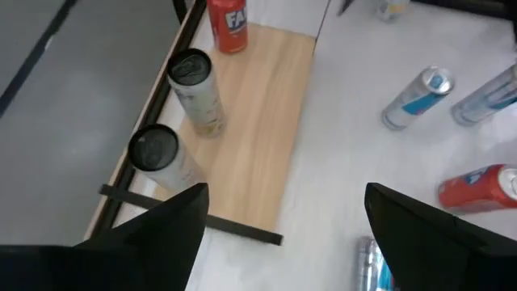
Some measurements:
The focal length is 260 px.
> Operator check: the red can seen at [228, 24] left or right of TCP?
left
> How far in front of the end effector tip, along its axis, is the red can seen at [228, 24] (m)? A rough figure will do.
approximately 0.38 metres
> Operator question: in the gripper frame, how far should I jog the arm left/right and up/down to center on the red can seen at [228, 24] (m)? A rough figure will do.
0.07 metres to the left and 0.10 metres up
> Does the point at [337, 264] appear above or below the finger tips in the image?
below
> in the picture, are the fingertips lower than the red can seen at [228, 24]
yes
